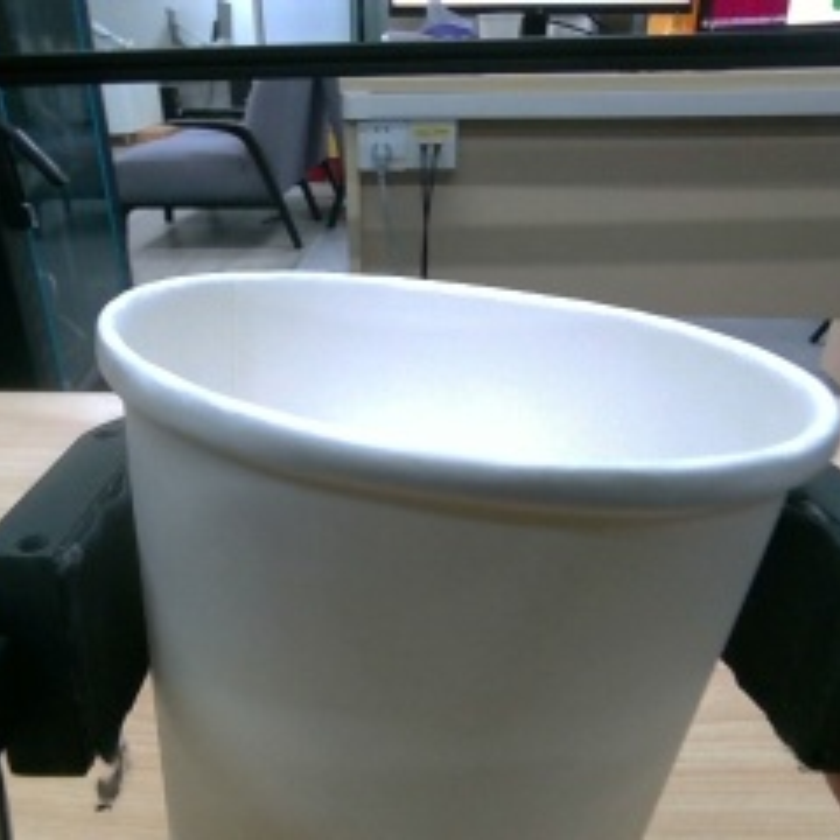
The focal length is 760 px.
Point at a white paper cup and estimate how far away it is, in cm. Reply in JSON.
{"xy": [463, 474], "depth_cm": 5.1}
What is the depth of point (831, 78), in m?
1.21
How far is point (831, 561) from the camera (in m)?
0.07
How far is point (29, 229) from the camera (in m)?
1.43
